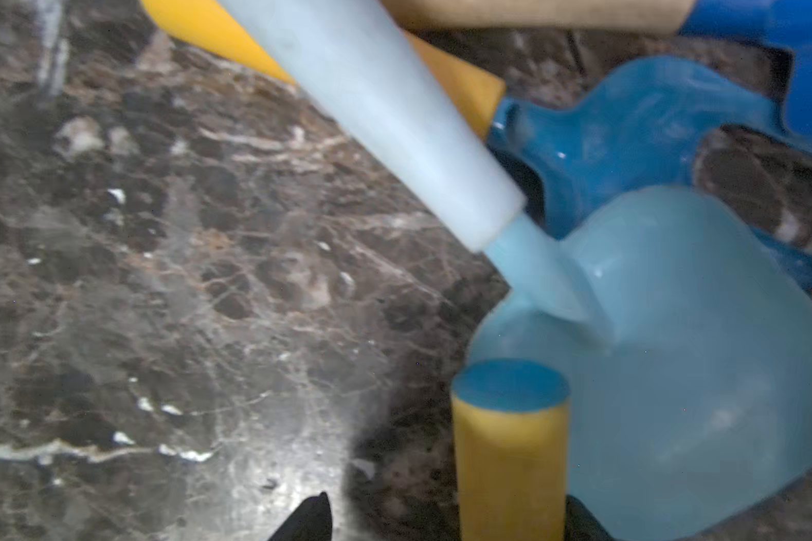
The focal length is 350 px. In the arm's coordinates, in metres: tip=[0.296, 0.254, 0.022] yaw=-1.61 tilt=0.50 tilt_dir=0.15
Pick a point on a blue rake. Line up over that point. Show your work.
Blue rake: at (615, 133)
Where the gripper would land: (441, 489)
Gap right in the image ≈ 0.047 m
Gap up in the image ≈ 0.096 m
Image right, in the arm's axes = (cos(yaw), sin(yaw)) = (cos(-1.61), sin(-1.61)) = (-0.039, -0.999)
Image up, in the arm's axes = (-sin(yaw), cos(yaw)) = (0.999, -0.039)
Move = gap right × image right + gap up × image up = 0.047 × (-0.039, -0.999) + 0.096 × (0.999, -0.039) = (0.094, -0.051) m
New position = tip + move = (0.296, 0.254) + (0.094, -0.051) = (0.390, 0.203) m
Length of the move = √(0.094² + (-0.051)²) = 0.107 m
Lined up before the move (within 0.02 m)? 0.107 ≥ 0.02, so no
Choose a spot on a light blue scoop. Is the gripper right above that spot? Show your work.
Light blue scoop: at (695, 369)
Where the gripper would land: (441, 489)
Gap right in the image ≈ 0.066 m
Gap up in the image ≈ 0.038 m
Image right, in the arm's axes = (cos(yaw), sin(yaw)) = (cos(-1.61), sin(-1.61)) = (-0.039, -0.999)
Image up, in the arm's axes = (-sin(yaw), cos(yaw)) = (0.999, -0.039)
Move = gap right × image right + gap up × image up = 0.066 × (-0.039, -0.999) + 0.038 × (0.999, -0.039) = (0.035, -0.067) m
New position = tip + move = (0.296, 0.254) + (0.035, -0.067) = (0.331, 0.187) m
Length of the move = √(0.035² + (-0.067)²) = 0.076 m
Lined up (within 0.02 m)? 0.076 ≥ 0.02, so no
